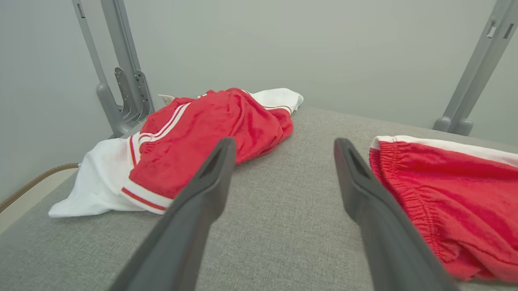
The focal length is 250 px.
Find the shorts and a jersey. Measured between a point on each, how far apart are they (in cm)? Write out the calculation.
Shorts: at (486, 211), depth ≈ 21.4 cm
Jersey: at (206, 131), depth ≈ 27.7 cm
Gap across the image ≈ 27.5 cm
Depth gap = 27.7 - 21.4 = 6.3 cm
Distance = √(gap across the image² + depth gap²) = √(27.5² + 6.3²) = 28.2 cm
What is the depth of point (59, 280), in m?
0.186
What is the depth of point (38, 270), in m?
0.192
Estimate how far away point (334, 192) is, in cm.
26.2
